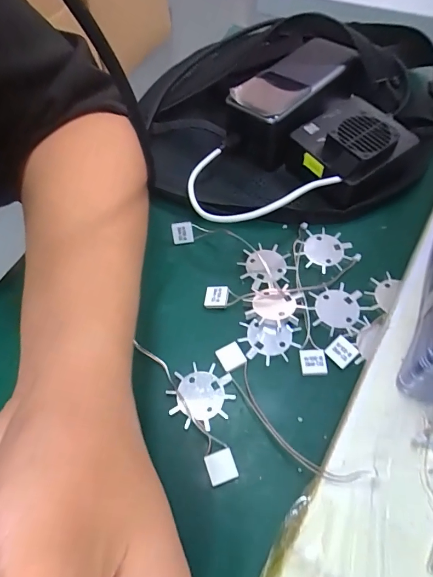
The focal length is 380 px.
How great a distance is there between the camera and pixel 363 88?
0.33m

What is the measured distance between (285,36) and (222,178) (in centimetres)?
15.8

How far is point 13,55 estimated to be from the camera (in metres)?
0.21

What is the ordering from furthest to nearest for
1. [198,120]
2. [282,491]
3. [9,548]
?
[198,120], [282,491], [9,548]

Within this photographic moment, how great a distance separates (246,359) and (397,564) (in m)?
0.12

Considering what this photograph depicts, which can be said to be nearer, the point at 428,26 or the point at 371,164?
the point at 371,164

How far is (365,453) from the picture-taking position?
0.639 ft

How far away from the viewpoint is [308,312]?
0.856 feet

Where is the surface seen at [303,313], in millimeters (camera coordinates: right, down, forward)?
(58, 17, 255)

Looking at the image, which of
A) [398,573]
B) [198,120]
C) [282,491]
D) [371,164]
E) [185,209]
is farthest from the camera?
[198,120]

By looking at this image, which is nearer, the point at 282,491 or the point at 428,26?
the point at 282,491

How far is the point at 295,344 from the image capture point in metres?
0.25

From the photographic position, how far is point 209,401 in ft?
0.76

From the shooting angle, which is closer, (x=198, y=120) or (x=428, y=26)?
(x=198, y=120)

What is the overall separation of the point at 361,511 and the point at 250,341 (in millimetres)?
110

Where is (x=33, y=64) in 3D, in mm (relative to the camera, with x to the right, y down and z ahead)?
(-106, -130, 223)

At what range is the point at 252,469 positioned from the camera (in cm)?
21.5

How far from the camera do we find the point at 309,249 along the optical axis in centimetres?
28.8

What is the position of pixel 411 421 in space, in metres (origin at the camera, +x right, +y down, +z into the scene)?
(0.103, 0.070, 0.202)

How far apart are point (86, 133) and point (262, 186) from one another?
0.510ft

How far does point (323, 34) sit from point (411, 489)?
0.38 meters

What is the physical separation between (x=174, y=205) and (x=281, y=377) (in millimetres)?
172

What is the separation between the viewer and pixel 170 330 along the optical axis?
261mm
